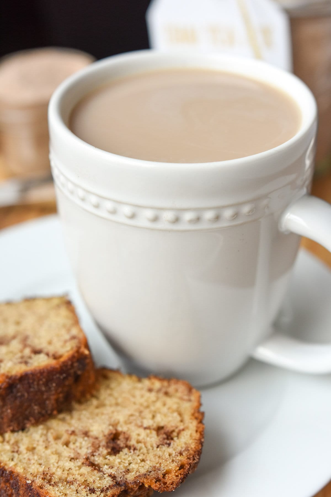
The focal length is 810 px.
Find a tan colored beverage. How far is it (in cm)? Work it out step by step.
Location: (186, 116)
Endpoints: (71, 116), (299, 116)
Size in the image = 299 - 71 = 228 px
True size ~ 7.7 cm
Distance = focal length * true size / size in the image = 810 * 7.7 / 228 = 27.4 cm
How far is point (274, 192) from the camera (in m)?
0.25
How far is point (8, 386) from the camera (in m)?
0.27
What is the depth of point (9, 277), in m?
0.34
